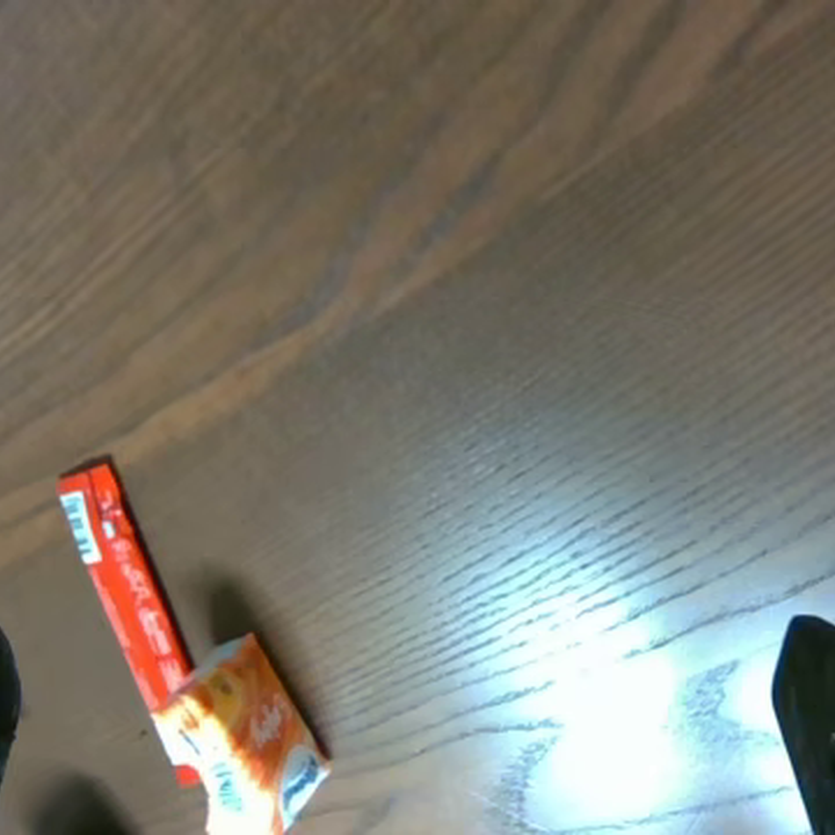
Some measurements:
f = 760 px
Excluding the object nearer the left edge of the view, which one remains, the small crinkled packet at pixel 233,729 or the red packet at pixel 93,499?
the small crinkled packet

Which direction, right or left, do you sweep the small crinkled packet at pixel 233,729 to get it farther from the gripper, as the camera sees it?
left

